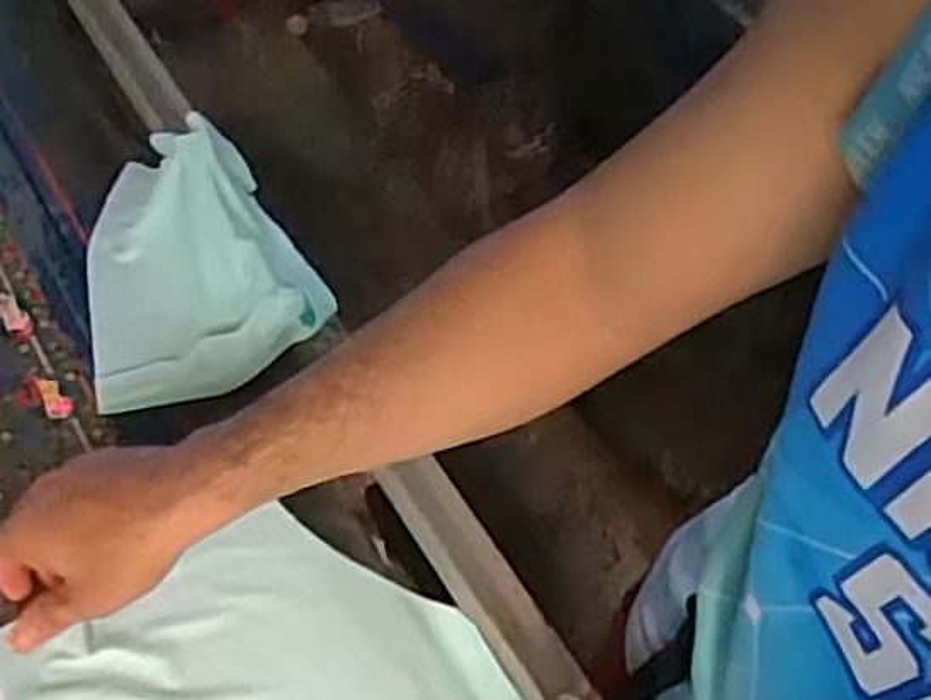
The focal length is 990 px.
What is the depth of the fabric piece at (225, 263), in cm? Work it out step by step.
Edges: (99, 413), (316, 270)
True size ~ 18.0 cm
Size in pixels = sqrt((316 - 99)**2 + (413 - 270)**2) = 260 px
Depth = focal length * true size / size in pixels = 990 * 18.0 / 260 = 68.5 cm
